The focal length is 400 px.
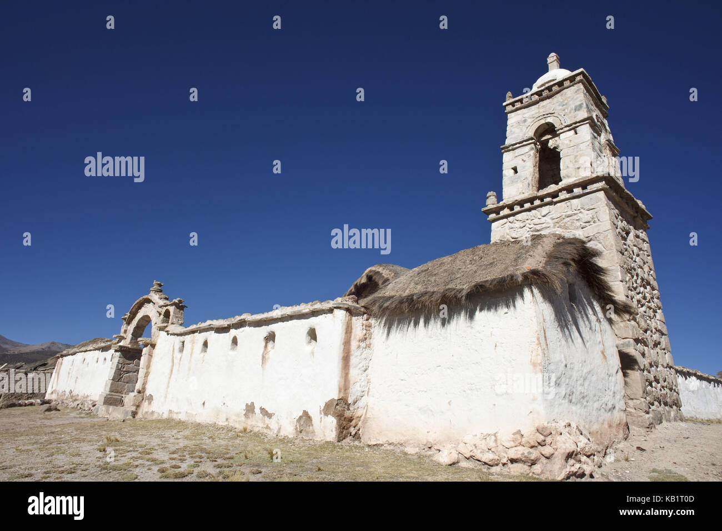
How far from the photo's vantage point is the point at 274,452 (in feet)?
23.2

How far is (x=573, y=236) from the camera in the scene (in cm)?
979

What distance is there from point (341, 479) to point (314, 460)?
1485 mm

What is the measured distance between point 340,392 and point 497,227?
22.0 ft

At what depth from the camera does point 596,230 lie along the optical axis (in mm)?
9680

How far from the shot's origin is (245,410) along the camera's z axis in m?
10.9

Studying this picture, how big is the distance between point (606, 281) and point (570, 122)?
5157mm

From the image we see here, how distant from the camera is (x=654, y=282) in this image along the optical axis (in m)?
11.3

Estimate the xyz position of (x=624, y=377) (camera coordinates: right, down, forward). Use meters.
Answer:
(5.95, 2.54, 9.05)

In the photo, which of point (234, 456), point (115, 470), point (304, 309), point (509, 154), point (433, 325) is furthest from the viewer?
point (509, 154)

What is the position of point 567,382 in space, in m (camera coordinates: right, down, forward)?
(3.65, 2.06, 7.08)

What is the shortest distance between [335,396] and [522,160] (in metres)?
9.11

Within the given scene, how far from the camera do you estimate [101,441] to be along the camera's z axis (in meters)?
8.76

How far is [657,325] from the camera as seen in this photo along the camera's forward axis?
34.9 feet

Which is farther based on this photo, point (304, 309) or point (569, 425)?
point (304, 309)

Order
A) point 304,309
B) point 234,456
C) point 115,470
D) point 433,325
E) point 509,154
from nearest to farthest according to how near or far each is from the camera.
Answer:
point 115,470
point 234,456
point 433,325
point 304,309
point 509,154

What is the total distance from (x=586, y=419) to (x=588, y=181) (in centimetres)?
590

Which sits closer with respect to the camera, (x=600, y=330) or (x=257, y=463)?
(x=257, y=463)

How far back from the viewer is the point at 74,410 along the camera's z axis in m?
18.2

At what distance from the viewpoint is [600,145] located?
38.7 ft

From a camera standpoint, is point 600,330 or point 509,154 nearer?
point 600,330

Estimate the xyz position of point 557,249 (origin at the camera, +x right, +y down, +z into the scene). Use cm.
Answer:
(411, -34, 839)

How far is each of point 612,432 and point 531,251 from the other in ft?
12.8
